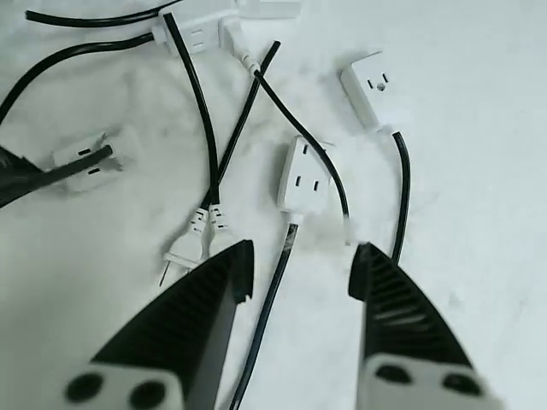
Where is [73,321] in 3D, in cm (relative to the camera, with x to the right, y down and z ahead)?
(-11.5, 7.2, 22.9)

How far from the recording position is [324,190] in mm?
247

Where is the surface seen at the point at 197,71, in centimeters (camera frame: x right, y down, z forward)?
(-5.0, -9.0, 27.2)

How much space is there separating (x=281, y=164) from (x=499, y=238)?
165mm

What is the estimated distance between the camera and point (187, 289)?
10.9 cm

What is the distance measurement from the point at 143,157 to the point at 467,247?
0.231 meters

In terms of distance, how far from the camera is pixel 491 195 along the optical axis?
0.932 ft

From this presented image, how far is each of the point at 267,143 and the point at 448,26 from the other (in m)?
0.177

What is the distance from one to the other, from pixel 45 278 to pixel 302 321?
15.8 cm

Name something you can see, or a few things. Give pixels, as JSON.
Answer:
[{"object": "black cord", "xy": [190, 249]}]

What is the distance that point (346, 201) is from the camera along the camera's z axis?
0.257 meters

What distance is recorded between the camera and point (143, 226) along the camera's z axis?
0.246 meters

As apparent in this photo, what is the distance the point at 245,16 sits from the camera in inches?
11.03

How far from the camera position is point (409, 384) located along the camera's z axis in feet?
0.242

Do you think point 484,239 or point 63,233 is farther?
point 484,239

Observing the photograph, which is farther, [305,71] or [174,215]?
[305,71]

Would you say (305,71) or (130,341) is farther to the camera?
(305,71)

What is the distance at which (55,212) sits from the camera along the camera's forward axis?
240 millimetres
